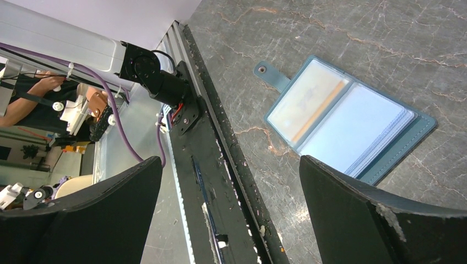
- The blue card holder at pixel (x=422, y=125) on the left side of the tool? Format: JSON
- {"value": false}
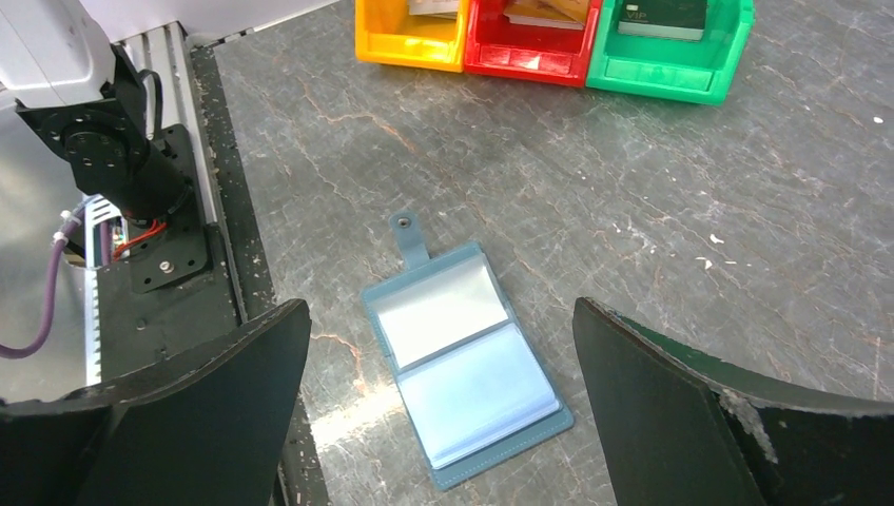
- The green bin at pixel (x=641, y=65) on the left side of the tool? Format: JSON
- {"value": false}
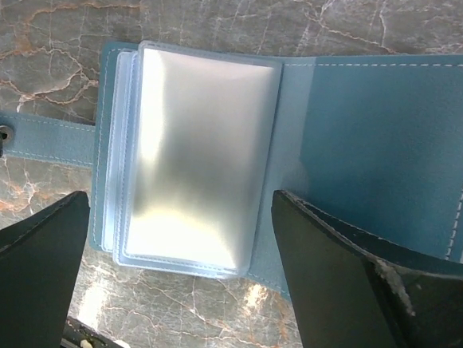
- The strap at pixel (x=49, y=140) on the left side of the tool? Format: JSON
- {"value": true}
